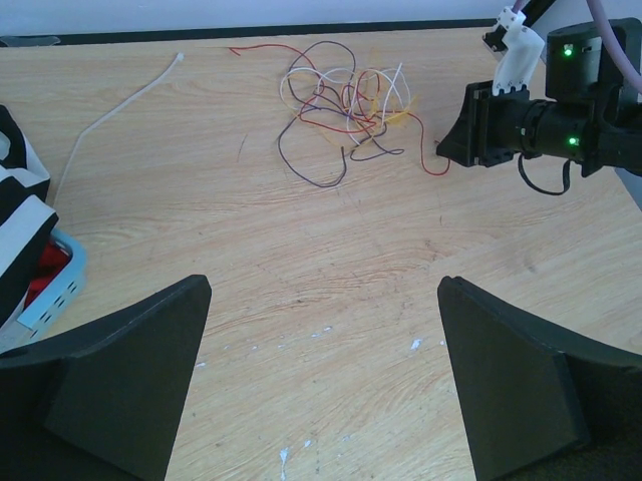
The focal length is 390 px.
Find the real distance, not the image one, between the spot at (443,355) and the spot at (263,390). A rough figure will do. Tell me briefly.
approx 21 cm
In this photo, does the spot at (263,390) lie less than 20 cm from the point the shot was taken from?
no
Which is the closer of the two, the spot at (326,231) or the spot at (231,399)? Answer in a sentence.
That's the spot at (231,399).
